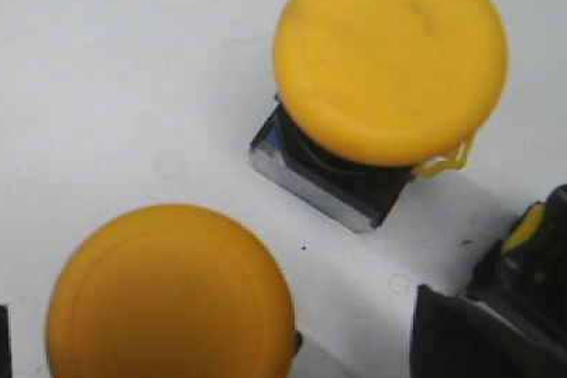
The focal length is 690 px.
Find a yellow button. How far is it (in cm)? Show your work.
Position in the image: (171, 316)
Edge pixels: (47, 332), (295, 332)
Apparent span = 295 − 47 = 248 px
Real span ≈ 3.8 cm
Distance = focal length × real span ÷ apparent span = 690 × 3.8 ÷ 248 = 10.6 cm
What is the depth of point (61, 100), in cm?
19.4
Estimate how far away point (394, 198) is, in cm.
15.5
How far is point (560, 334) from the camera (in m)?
0.137
